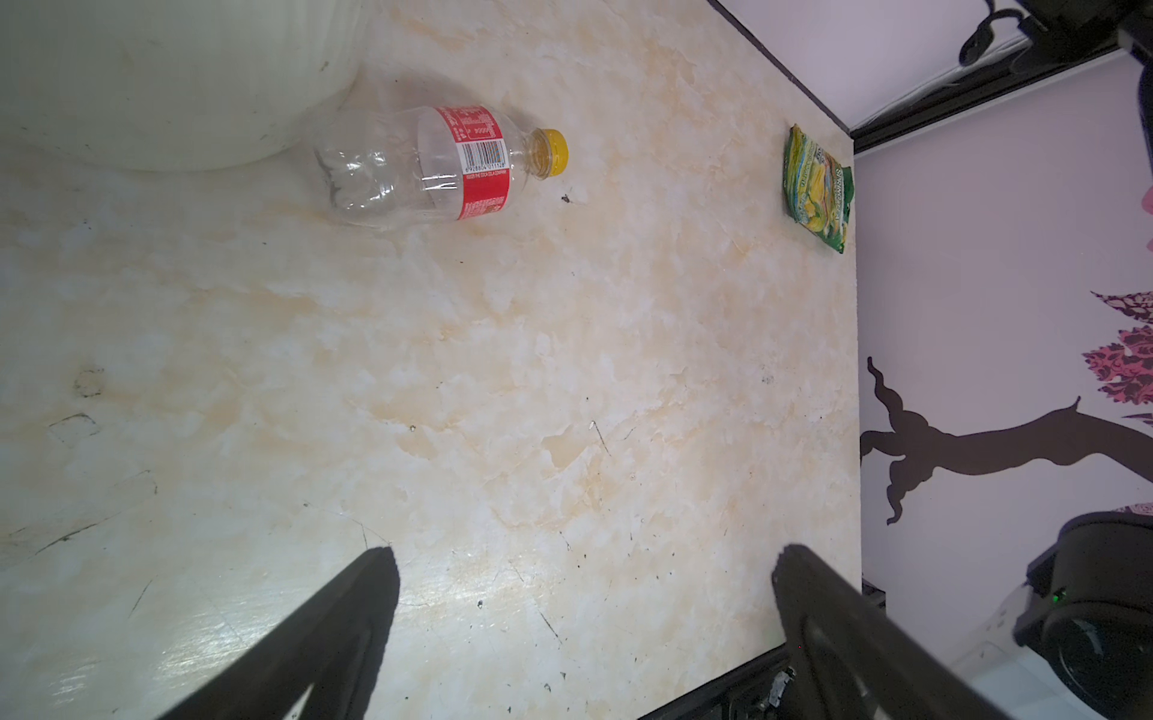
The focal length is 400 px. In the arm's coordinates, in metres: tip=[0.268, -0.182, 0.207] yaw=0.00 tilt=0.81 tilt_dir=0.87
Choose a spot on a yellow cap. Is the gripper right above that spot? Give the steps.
Yellow cap: pixel (558, 148)
Going straight down, the gripper lands at: (402, 462)
Offset right in the picture ≈ 0.084 m
Offset up in the picture ≈ 0.203 m
Picture right, in the arm's axes = (cos(yaw), sin(yaw)) = (cos(0.00), sin(0.00)) = (1.000, 0.000)
Picture up, in the arm's axes = (-sin(yaw), cos(yaw)) = (0.000, 1.000)
Move = offset right × picture right + offset up × picture up = 0.084 × (1.000, 0.000) + 0.203 × (0.000, 1.000) = (0.084, 0.203) m
New position = tip + move = (0.268, -0.182) + (0.084, 0.203) = (0.352, 0.021) m
Distance to move = √(0.084² + 0.203²) = 0.220 m
Lined up (within 0.02 m)? 0.220 ≥ 0.02, so no
